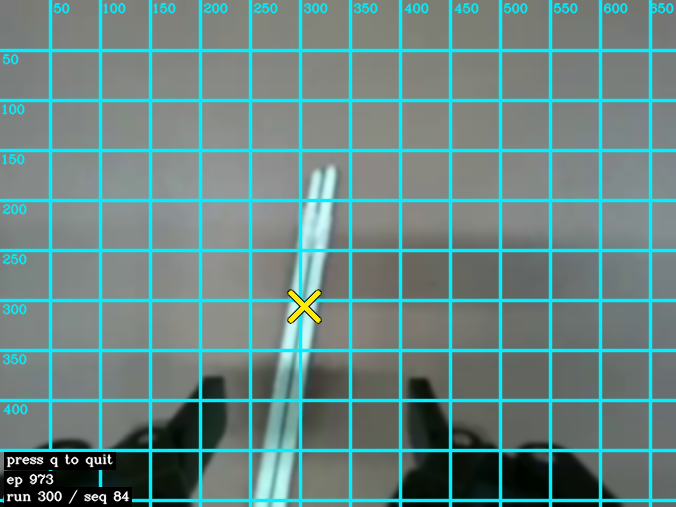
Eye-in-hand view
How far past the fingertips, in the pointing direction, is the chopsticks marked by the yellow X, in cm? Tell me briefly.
3.6 centimeters more.
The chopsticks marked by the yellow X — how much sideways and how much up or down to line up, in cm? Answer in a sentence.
I'd say 0.8 centimeters left and 2.5 centimeters up.
